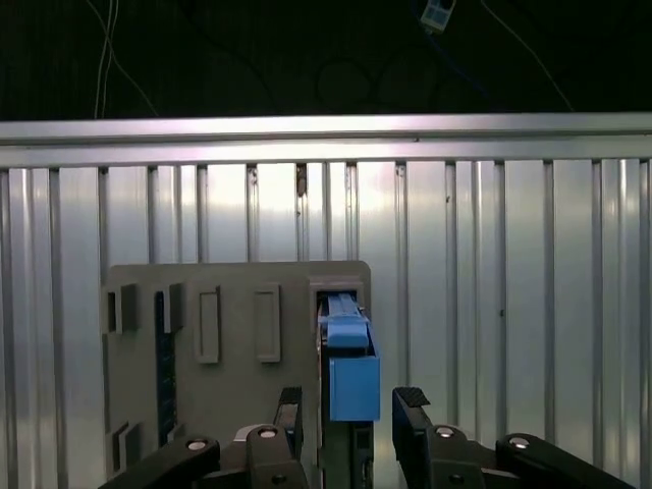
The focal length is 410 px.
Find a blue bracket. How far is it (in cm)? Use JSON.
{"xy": [354, 361], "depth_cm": 16.6}
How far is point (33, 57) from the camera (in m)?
1.144
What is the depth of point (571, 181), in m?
0.328
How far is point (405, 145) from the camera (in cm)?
32.7
